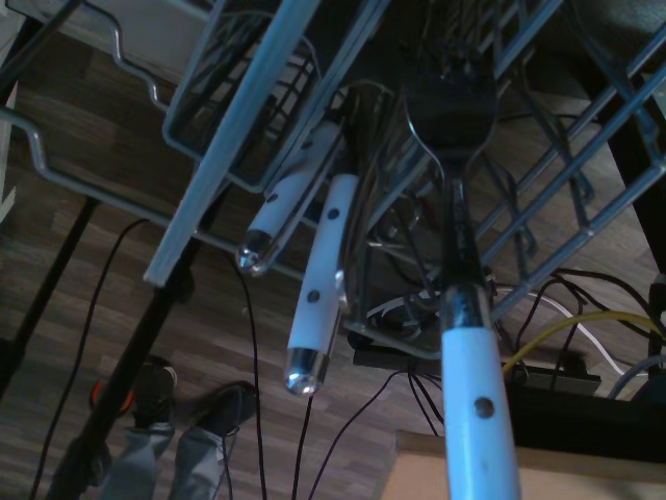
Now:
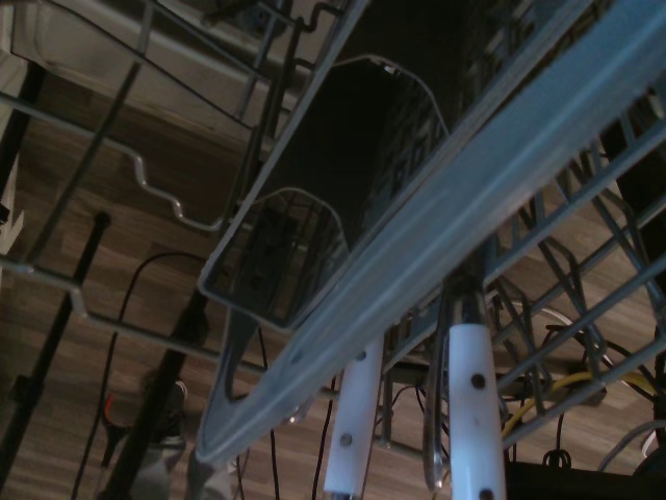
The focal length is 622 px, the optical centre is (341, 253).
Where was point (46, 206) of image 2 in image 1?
[36, 181]
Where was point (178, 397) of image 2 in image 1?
[167, 382]
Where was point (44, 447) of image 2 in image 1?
[31, 435]
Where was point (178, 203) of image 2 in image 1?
[154, 86]
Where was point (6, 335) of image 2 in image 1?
out of view
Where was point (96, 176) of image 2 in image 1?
[87, 150]
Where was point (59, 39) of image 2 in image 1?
out of view
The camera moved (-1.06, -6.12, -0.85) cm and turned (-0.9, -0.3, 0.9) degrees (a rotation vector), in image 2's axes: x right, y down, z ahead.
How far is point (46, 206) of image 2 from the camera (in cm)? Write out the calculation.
Same point in image 1: (36, 181)
Lens distortion: small
Corrected for the turn = (36, 181) rotated by (0.9, 0.3, -0.9) degrees = (38, 176)
Parallax in y = 176 - 206 = -30 px
Pixels from centre = 176 - 253 = -77 px
Depth = (focal length * move down - pixels from centre * move ahead) / parallax = (622 * (-6.12) - (-77) * (-0.85)) / (-30) = (-3806.64 - 65.45) / (-30) = -3872.09 / (-30) = 129.1 cm
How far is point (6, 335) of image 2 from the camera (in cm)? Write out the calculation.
Same point in image 1: out of view, so can't triangulate
Depth by eye: about 161.3 cm
